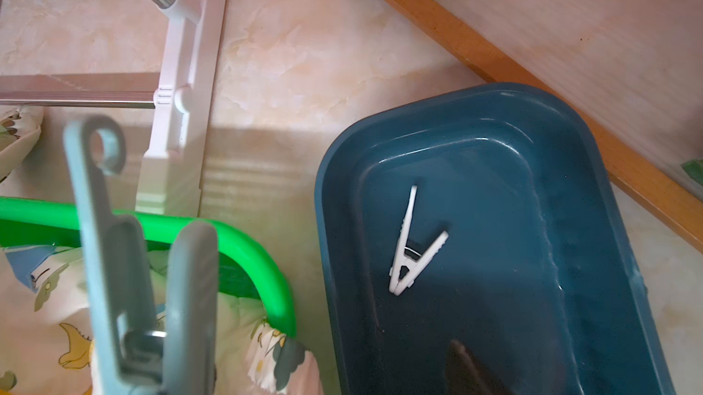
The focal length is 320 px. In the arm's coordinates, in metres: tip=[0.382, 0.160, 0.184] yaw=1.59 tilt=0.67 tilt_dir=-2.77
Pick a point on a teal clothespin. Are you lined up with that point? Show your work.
Teal clothespin: pixel (173, 386)
Going straight down, the gripper lands at: (383, 284)
Error right in the picture ≈ -0.025 m
Error up in the picture ≈ 0.004 m
Picture right, in the arm's axes = (cos(yaw), sin(yaw)) = (cos(1.59), sin(1.59)) = (-0.019, 1.000)
Picture up, in the arm's axes = (-sin(yaw), cos(yaw)) = (-1.000, -0.019)
Move = error right · picture right + error up · picture up = -0.025 · (-0.019, 1.000) + 0.004 · (-1.000, -0.019) = (-0.004, -0.025) m
Goal = tip + move = (0.382, 0.160) + (-0.004, -0.025) = (0.378, 0.135) m
Distance to move = √((-0.004)² + (-0.025)²) = 0.025 m
Lined up (within 0.02 m)? 0.025 ≥ 0.02, so no
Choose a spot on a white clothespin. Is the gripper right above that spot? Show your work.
White clothespin: pixel (413, 264)
Going straight down, the gripper lands at: (383, 284)
Error right in the picture ≈ 0.024 m
Error up in the picture ≈ 0.016 m
Picture right, in the arm's axes = (cos(yaw), sin(yaw)) = (cos(1.59), sin(1.59)) = (-0.019, 1.000)
Picture up, in the arm's axes = (-sin(yaw), cos(yaw)) = (-1.000, -0.019)
Move = error right · picture right + error up · picture up = 0.024 · (-0.019, 1.000) + 0.016 · (-1.000, -0.019) = (-0.016, 0.024) m
Goal = tip + move = (0.382, 0.160) + (-0.016, 0.024) = (0.366, 0.184) m
Distance to move = √((-0.016)² + 0.024²) = 0.029 m
Lined up (within 0.02 m)? 0.029 ≥ 0.02, so no
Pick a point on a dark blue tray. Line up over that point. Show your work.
Dark blue tray: pixel (529, 285)
Going straight down, the gripper lands at: (383, 284)
Error right in the picture ≈ 0.104 m
Error up in the picture ≈ 0.004 m
Picture right, in the arm's axes = (cos(yaw), sin(yaw)) = (cos(1.59), sin(1.59)) = (-0.019, 1.000)
Picture up, in the arm's axes = (-sin(yaw), cos(yaw)) = (-1.000, -0.019)
Move = error right · picture right + error up · picture up = 0.104 · (-0.019, 1.000) + 0.004 · (-1.000, -0.019) = (-0.006, 0.104) m
Goal = tip + move = (0.382, 0.160) + (-0.006, 0.104) = (0.376, 0.264) m
Distance to move = √((-0.006)² + 0.104²) = 0.104 m
Lined up before the move (within 0.02 m)? 0.104 ≥ 0.02, so no
